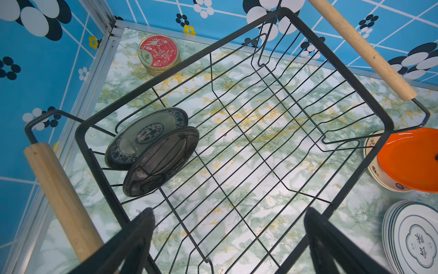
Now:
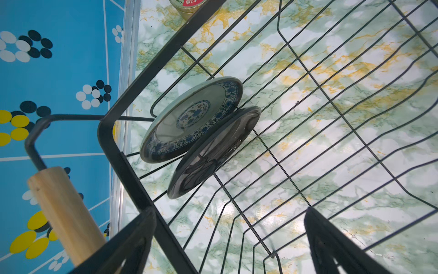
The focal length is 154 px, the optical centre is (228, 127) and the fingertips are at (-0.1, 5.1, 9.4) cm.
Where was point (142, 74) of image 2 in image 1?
[115, 102]
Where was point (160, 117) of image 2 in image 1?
[127, 126]
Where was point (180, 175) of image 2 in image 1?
[133, 171]
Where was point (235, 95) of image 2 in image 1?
[182, 124]
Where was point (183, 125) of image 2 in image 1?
[140, 140]
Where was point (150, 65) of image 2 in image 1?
[123, 98]
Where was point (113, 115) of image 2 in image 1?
[90, 122]
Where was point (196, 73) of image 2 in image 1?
[152, 108]
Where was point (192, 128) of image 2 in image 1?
[147, 146]
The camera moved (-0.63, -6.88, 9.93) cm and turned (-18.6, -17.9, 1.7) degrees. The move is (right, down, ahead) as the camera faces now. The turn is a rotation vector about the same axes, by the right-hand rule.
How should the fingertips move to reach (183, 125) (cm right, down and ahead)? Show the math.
In image 1: (140, 140)
Lens distortion: small
Without the rotation = (140, 140) rotated by (18.6, 17.9, -1.7) degrees = (194, 92)
Disparity in y = 92 - 125 = -33 px
Pixels from centre = 92 - 127 = -35 px
Depth = (focal length × move down - pixels from centre × move ahead) / disparity = (154 × (-6.88) - (-35) × 9.93) / (-33) = (-1059.52 - (-347.55)) / (-33) = -711.97 / (-33) = 21.6 cm
Right of the camera = (x - centre x) × depth / focal length = (183 - 228) × 21.6 / 154 = -6.3 cm
Down from the camera = (y - centre y) × depth / focal length = (125 - 127) × 21.6 / 154 = -0.3 cm
Offset = (right, down, depth) - fingertips = (-6.3, -0.3, 21.6) - (-0.1, 5.1, 9.4) = (-6.2, -5.4, 12.2) cm
Would closing now pinch that exact spot? no
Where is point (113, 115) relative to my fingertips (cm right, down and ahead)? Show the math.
In image 1: (90, 122)
Lens distortion: small
Without the rotation = (90, 122) rotated by (18.6, 17.9, -1.7) degrees = (154, 78)
Disparity in x = 154 - 113 = 41 px
Pixels from centre = 154 - 228 = -74 px
Depth = (focal length × move right - pixels from centre × move ahead) / disparity = (154 × (-0.63) - (-74) × 9.93) / 41 = (-97.02 - (-734.82)) / 41 = 637.8 / 41 = 15.6 cm
Right of the camera ≈ -11.8 cm
Down from the camera ≈ -1.1 cm
Offset = (right, down, depth) - fingertips = (-11.8, -1.1, 15.6) - (-0.1, 5.1, 9.4) = (-11.7, -6.2, 6.2) cm
Would closing now pinch that exact spot? no
